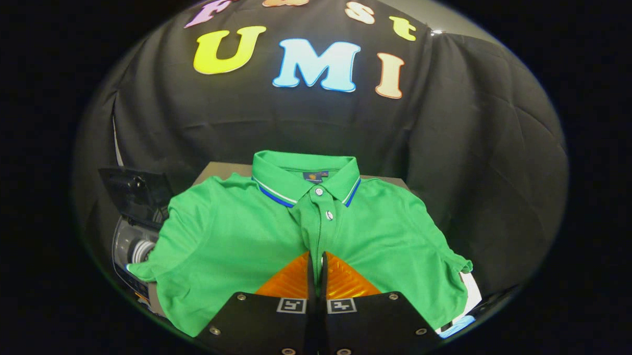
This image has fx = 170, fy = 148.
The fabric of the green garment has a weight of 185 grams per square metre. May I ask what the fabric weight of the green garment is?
The fabric weight of the green garment is 185 grams per square metre.
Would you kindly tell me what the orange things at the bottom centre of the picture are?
They are the orange fingers of the gripper, mounted on black parts with small black-and-white markers.
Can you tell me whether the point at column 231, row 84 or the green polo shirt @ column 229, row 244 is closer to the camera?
the green polo shirt @ column 229, row 244
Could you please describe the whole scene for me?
A wide, round fisheye view shows a green garment with a collar laid out in front of a gripper. Colourful letters are displayed on the dark background above it, and some equipment can be seen off to the left.
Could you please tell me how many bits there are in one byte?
There are eight bits in one byte.
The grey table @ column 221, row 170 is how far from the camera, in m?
roughly 0.272 m
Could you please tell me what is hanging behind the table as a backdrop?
Dark black fabric is hanging behind the table as a backdrop.
